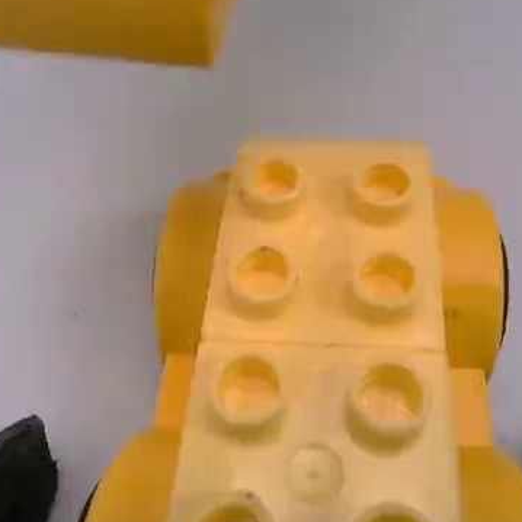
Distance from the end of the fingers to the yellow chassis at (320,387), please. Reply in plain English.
The separation between the fingertips and the yellow chassis at (320,387) measures 3.2 centimeters.
